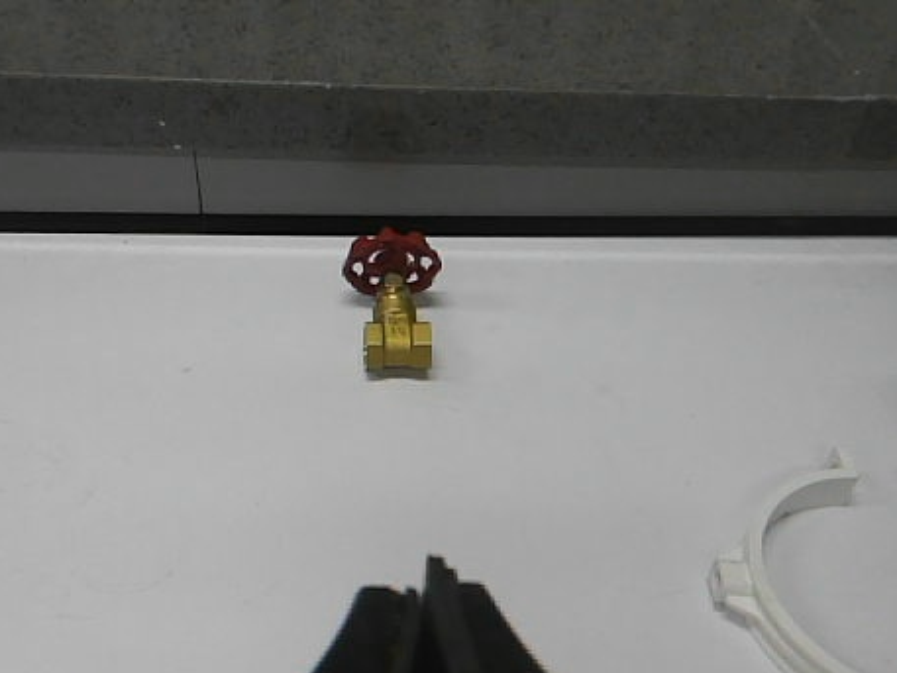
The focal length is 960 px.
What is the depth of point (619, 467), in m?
0.456
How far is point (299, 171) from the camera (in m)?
0.555
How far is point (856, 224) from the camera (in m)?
0.605
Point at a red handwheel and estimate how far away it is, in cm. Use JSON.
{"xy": [383, 254], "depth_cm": 51.2}
